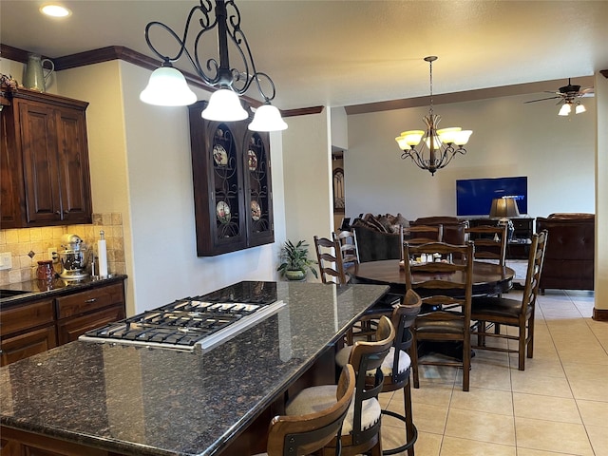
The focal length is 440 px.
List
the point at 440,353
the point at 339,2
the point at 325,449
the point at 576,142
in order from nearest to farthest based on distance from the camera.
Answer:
the point at 325,449 < the point at 339,2 < the point at 440,353 < the point at 576,142

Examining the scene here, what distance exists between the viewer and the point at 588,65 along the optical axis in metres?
4.11

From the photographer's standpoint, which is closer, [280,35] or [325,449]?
[325,449]

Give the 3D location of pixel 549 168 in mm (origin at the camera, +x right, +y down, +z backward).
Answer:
(4907, -1186, -8867)

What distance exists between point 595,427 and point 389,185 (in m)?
7.78

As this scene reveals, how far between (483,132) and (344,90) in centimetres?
571

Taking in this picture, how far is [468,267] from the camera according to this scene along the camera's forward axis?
9.48 ft

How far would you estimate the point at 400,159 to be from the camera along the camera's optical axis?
389 inches

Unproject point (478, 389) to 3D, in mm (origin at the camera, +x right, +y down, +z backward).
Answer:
(1214, 1121, -3090)

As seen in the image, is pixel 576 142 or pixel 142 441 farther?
pixel 576 142

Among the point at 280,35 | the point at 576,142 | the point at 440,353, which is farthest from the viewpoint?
the point at 576,142

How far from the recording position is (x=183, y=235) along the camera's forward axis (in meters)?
3.77

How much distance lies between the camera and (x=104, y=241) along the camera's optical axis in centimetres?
321

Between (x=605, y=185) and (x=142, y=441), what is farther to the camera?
(x=605, y=185)

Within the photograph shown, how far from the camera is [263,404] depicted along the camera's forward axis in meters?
1.13

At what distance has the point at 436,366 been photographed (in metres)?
3.35

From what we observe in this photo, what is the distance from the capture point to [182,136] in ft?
12.4

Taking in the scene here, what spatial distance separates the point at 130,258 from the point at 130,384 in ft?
7.05

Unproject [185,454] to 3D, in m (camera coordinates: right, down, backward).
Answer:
(-0.24, 0.46, -0.90)

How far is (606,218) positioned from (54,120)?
197 inches

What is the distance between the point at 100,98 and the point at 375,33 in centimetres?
203

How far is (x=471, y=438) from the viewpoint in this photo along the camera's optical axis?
2.47 m

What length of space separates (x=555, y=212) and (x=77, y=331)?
892cm
